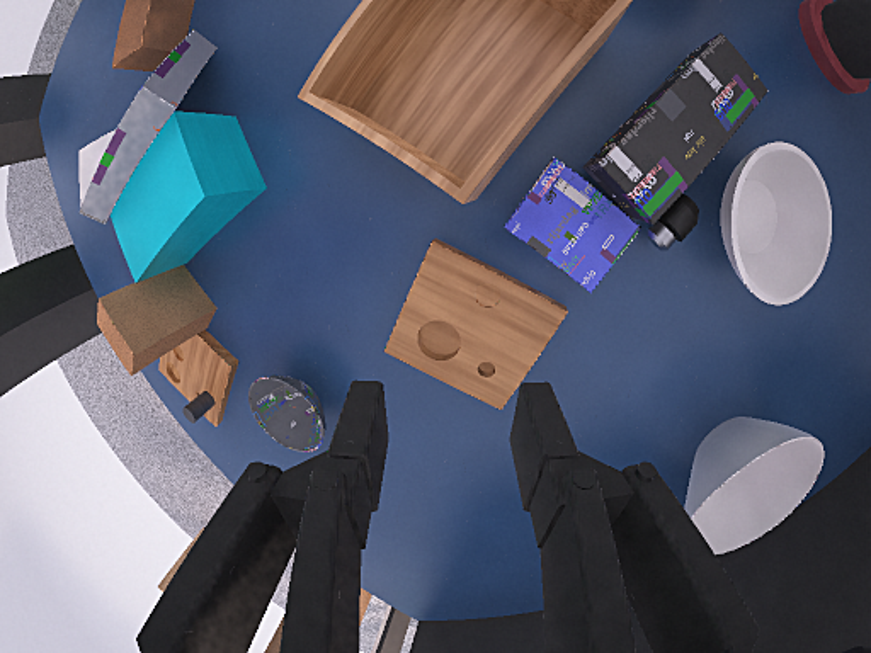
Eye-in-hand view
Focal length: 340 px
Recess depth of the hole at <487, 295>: 0.3 centimeters
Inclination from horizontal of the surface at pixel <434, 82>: 0 degrees
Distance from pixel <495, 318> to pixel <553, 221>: 7.3 centimeters
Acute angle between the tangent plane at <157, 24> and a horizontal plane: 90 degrees
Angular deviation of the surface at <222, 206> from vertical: 0 degrees
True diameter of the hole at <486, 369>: 1.3 centimeters
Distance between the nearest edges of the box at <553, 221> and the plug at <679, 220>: 0.5 centimeters
